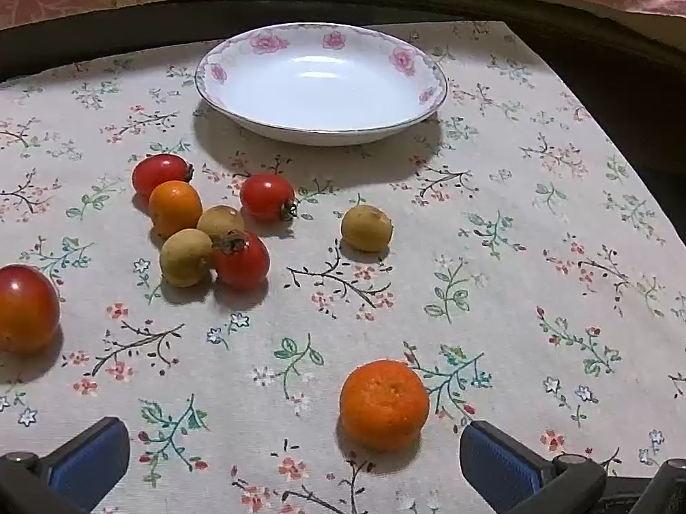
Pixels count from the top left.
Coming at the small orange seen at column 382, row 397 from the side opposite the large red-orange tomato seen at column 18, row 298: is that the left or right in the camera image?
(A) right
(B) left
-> A
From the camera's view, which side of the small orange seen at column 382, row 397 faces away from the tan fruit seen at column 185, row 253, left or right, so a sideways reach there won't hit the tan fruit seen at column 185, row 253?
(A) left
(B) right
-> B
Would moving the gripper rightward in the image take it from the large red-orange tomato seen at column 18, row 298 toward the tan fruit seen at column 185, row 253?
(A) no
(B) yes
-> B
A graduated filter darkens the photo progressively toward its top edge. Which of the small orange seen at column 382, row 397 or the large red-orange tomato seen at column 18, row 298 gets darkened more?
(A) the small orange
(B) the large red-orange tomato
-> B
